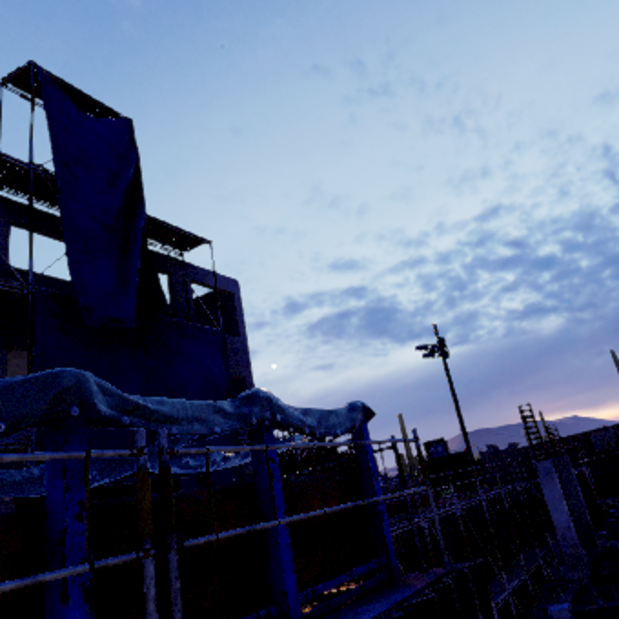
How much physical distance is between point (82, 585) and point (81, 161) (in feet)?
59.3

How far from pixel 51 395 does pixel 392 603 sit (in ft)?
10.9

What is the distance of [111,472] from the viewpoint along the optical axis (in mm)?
5403

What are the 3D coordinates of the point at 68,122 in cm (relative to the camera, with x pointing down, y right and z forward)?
(-613, -769, 1915)

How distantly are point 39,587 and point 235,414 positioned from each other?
1.74 meters

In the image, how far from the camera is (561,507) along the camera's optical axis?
2241 cm

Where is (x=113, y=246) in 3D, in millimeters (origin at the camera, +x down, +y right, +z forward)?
(-2121, -6132, 19207)

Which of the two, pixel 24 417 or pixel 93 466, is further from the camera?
pixel 93 466

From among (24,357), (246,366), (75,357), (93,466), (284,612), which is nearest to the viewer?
(284,612)

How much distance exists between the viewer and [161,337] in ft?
66.1

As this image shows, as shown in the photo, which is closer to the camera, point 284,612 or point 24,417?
point 24,417

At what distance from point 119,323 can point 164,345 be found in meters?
2.44

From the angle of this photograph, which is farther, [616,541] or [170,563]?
[616,541]

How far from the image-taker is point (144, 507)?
130 inches

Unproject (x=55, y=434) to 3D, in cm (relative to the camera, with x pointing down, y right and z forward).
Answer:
(65, -136, 344)

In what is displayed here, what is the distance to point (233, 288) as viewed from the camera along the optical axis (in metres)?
28.0

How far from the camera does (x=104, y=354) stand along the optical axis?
1794 cm

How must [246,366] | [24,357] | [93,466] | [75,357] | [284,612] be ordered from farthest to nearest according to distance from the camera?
1. [246,366]
2. [24,357]
3. [75,357]
4. [93,466]
5. [284,612]

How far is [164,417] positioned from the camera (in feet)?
13.2

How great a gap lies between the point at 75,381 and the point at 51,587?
1.01m

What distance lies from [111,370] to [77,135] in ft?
25.4

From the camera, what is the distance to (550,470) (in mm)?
22810

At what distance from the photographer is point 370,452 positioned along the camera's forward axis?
6.48 meters
